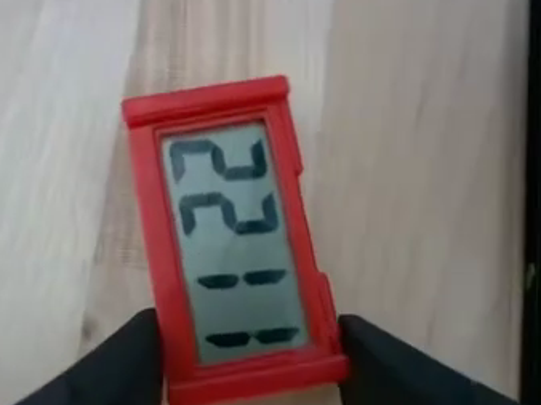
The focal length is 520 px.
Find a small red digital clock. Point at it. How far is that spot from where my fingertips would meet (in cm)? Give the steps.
Where the fingertips would meet: at (248, 335), depth ≈ 11.0 cm
Small red digital clock: at (247, 314), depth ≈ 9.5 cm
Ahead = object depth - fingertip depth = 9.5 - 11.0 = -1.5 cm
Right of the fingertips ≈ -0.1 cm
Down from the fingertips ≈ -0.6 cm
Straight-line distance = sqrt(ahead^2 + right^2 + down^2) = sqrt((-1.5)^2 + (-0.1)^2 + (-0.6)^2) = 1.6 cm
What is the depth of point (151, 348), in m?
0.088
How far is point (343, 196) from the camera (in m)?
0.109
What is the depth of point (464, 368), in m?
0.103
